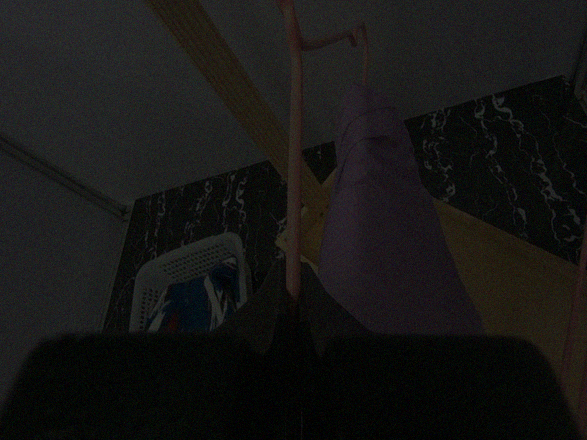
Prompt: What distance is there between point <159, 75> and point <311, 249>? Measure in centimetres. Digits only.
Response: 45

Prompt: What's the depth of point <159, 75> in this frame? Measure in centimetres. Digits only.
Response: 69

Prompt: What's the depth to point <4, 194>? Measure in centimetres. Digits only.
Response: 82

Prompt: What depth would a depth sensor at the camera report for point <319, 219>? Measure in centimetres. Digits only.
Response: 75

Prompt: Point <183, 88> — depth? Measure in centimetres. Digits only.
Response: 72

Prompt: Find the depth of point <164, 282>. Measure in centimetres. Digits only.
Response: 80

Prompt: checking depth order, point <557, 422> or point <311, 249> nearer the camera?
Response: point <557, 422>

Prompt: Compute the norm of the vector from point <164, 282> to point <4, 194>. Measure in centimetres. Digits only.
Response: 43

